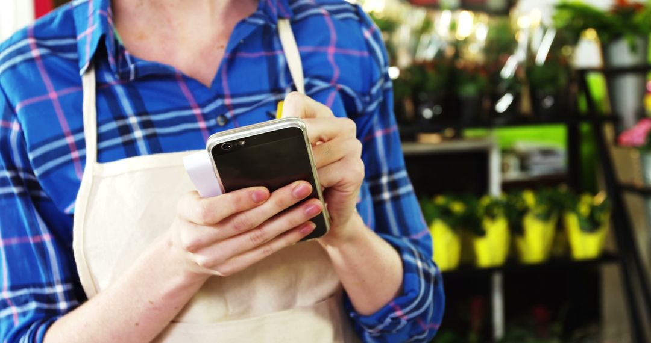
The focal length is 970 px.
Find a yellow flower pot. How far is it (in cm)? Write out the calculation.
Position in the image: (536, 239)
Endpoints: (527, 263), (552, 215)
Span in the image = √((552 − 527)² + (263 − 215)²) = 54 px
Real span ≈ 11.6 cm
Depth = focal length × real span ÷ span in the image = 970 × 11.6 ÷ 54 = 208.4 cm
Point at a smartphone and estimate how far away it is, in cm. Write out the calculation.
Position in the image: (267, 160)
Endpoints: (213, 135), (319, 186)
Span in the image = √((319 − 213)² + (186 − 135)²) = 118 px
Real span ≈ 9.1 cm
Depth = focal length × real span ÷ span in the image = 970 × 9.1 ÷ 118 = 74.8 cm
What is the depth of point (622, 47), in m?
2.179
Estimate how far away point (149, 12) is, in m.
0.930
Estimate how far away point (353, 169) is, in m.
0.783
